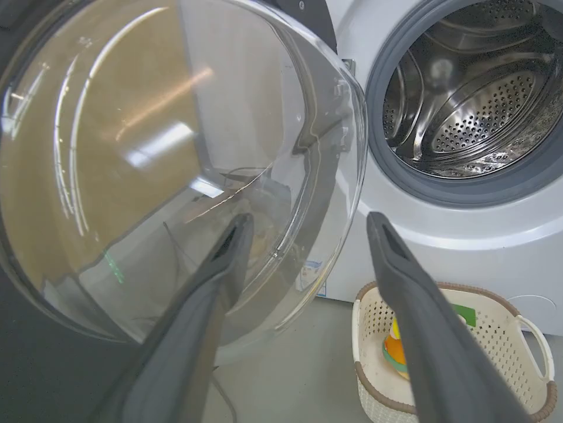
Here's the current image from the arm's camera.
sensor-to-point (441, 230) distance - 19.8 inches
point (467, 211) to point (492, 218) dist - 1.8 inches
Euclidean distance point (441, 230) to point (269, 386) - 17.7 inches
range to point (492, 218) - 18.1 inches
point (269, 386) depth from viewpoint - 22.5 inches
point (467, 211) camera depth - 18.5 inches
closer to camera (point (438, 235) vs point (376, 89)) - point (376, 89)
camera depth of point (546, 377) - 14.7 inches
